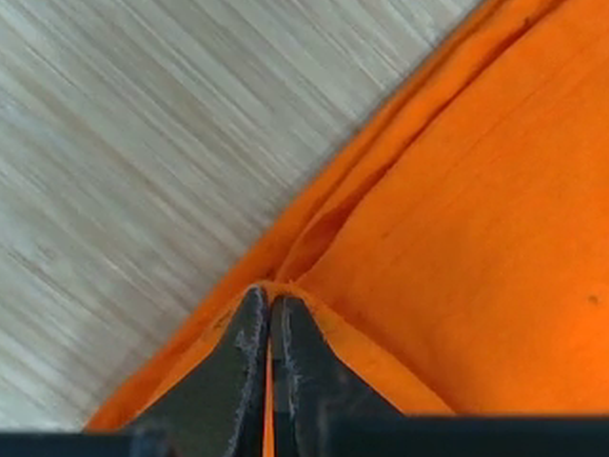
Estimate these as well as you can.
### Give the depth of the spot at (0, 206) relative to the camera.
Roughly 6.9 inches

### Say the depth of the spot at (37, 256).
Roughly 7.1 inches

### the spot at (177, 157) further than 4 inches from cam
Yes

